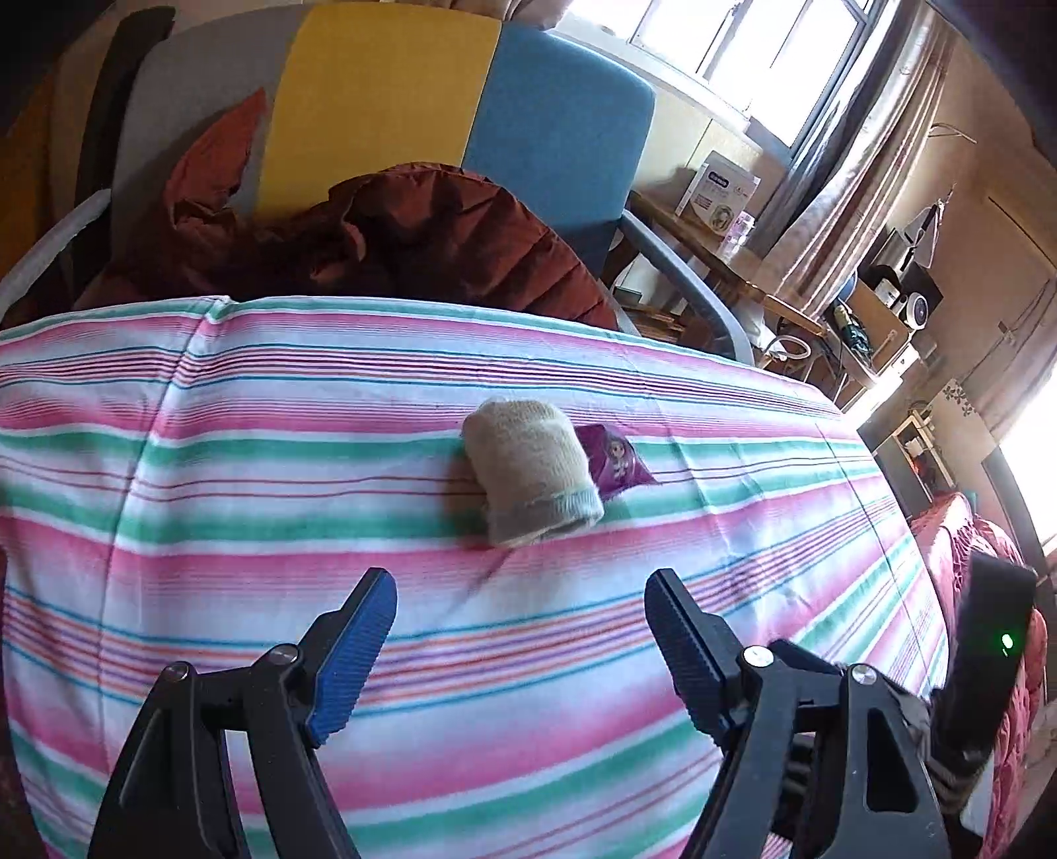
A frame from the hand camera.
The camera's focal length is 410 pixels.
<question>Planning a pinch grasp on the rolled cream sock: how wide is it?
[A] 54 mm
[B] 91 mm</question>
<answer>[A] 54 mm</answer>
<question>Check which of the rolled cream sock and the dark red jacket is farther from the camera.
[A] the dark red jacket
[B] the rolled cream sock</question>
<answer>[A] the dark red jacket</answer>
<question>distance camera the striped tablecloth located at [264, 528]
[A] 49 mm
[B] 155 mm
[C] 87 mm</question>
<answer>[B] 155 mm</answer>
<question>Let me know the depth of the small purple packet.
[A] 382 mm
[B] 219 mm</question>
<answer>[B] 219 mm</answer>
